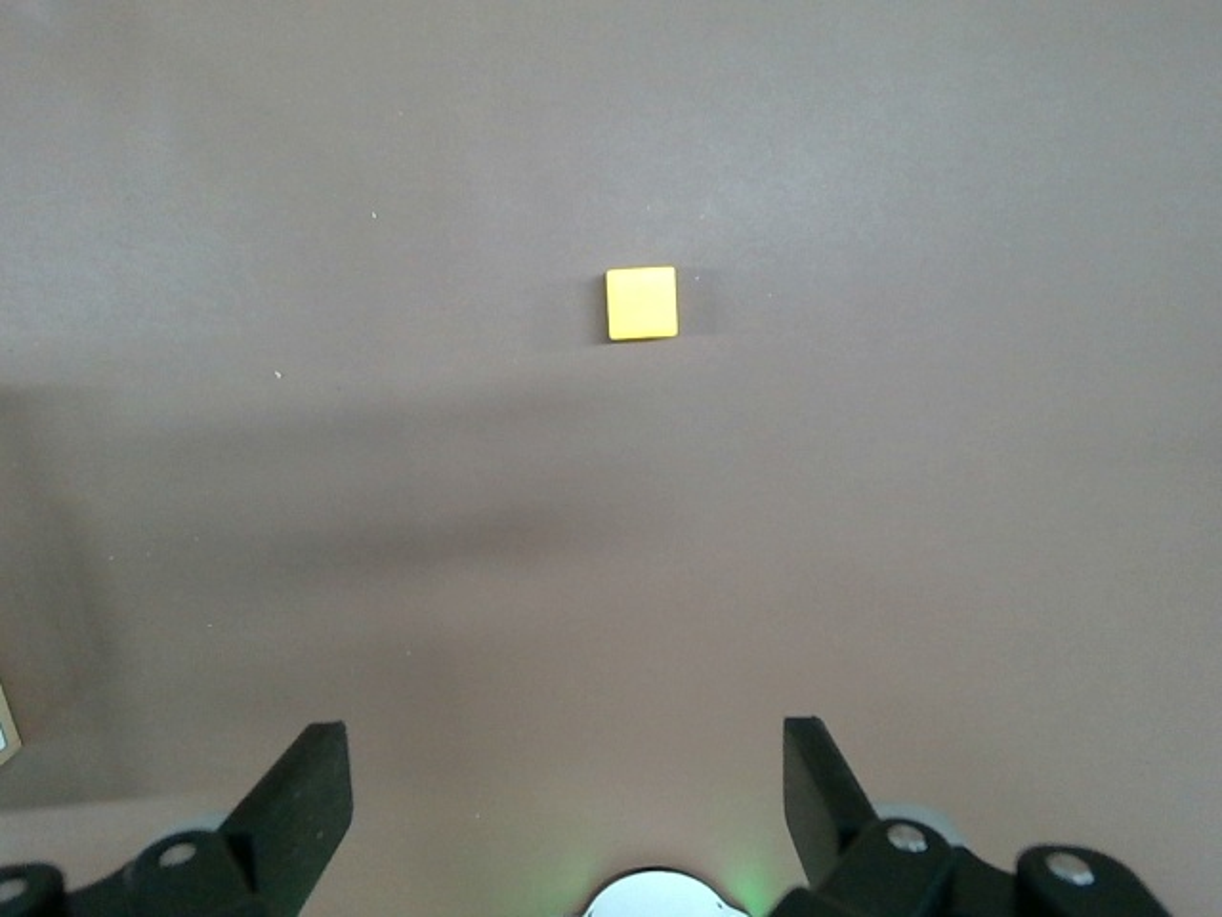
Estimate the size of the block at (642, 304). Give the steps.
Real size ≈ 5.1 cm
Opposite edges: (640, 269), (644, 339)
Size in the image = √((644 − 640)² + (339 − 269)²) = 70 px
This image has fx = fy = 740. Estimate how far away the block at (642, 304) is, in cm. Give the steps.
Distance from the camera = focal length × real size ÷ size in the image = 740 × 5.1 ÷ 70 = 53.9 cm
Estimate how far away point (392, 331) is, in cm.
58.7
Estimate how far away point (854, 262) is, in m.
0.571
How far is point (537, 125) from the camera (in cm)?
55.0
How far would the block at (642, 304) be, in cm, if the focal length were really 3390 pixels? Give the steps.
Distance from the camera = focal length × real size ÷ size in the image = 3390 × 5.1 ÷ 70 = 247.0 cm
